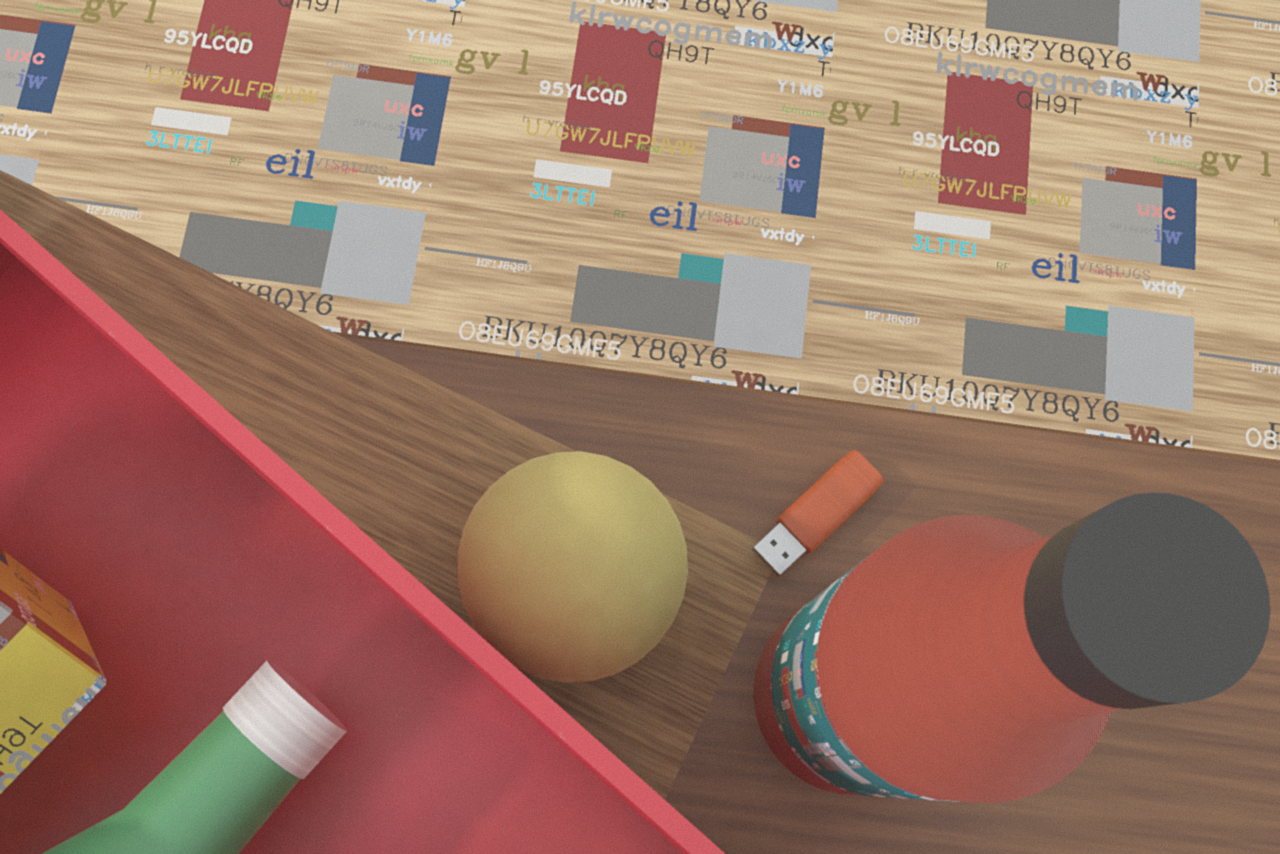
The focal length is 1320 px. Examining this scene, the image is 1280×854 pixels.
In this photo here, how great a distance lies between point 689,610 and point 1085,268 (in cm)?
81.9

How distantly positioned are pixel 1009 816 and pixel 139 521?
0.284m

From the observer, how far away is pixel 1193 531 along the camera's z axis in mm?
190

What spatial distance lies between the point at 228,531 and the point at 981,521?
0.243 m

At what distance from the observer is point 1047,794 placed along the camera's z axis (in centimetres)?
40.5

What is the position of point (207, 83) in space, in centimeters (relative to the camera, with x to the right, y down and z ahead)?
(-37.2, -29.5, 113.2)

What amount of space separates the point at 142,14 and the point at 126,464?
0.863m

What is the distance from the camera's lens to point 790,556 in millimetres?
413

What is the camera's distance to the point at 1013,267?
112.0cm

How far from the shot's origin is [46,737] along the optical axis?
0.342m

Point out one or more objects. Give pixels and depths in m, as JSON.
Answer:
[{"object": "ball", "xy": [572, 566], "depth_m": 0.350}, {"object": "bottle", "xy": [1007, 648], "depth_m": 0.214}]

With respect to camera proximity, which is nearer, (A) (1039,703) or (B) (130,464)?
(A) (1039,703)

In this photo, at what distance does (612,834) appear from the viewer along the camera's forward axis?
39.3cm

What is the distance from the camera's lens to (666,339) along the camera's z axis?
109.0 centimetres

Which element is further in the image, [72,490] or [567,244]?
[567,244]

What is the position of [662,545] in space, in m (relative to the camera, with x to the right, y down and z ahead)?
(0.006, 0.033, 0.363)

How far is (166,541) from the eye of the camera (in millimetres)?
410
